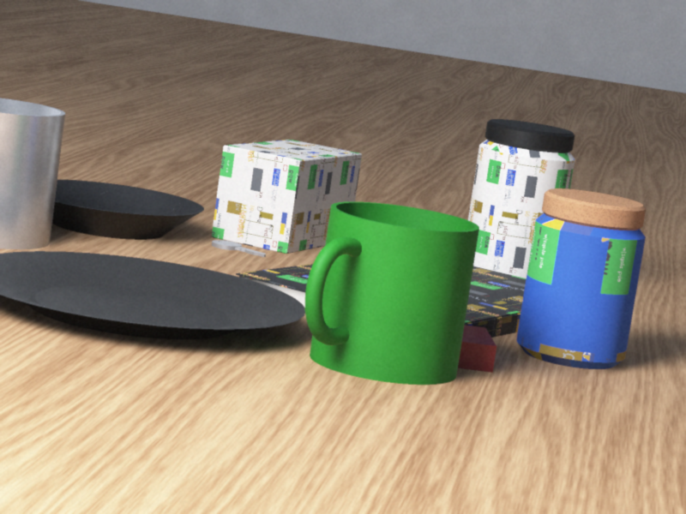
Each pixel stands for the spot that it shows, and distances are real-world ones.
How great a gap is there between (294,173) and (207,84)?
1.313m

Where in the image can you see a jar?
(515, 188)

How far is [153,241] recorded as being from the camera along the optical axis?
158.1cm

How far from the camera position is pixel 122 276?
137.7 centimetres

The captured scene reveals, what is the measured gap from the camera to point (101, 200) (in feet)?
5.442

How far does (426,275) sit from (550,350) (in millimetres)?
157

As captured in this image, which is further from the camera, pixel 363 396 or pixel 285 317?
pixel 285 317

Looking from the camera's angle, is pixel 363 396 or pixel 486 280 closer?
pixel 363 396

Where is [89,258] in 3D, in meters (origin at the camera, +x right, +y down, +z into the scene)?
(-0.166, 0.001, 1.391)

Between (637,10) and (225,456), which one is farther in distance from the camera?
(637,10)

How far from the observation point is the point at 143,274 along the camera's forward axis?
138.4 centimetres

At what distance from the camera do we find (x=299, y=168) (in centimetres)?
160.0

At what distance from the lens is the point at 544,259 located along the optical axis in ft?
4.386

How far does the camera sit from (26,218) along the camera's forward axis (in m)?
1.467

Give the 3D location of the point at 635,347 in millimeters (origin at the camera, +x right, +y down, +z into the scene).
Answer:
(199, 61, 1438)

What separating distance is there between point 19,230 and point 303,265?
0.652 ft

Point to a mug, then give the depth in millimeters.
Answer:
(391, 293), 1212 millimeters

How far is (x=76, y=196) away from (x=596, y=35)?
2.646m

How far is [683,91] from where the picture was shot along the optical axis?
4.162 m
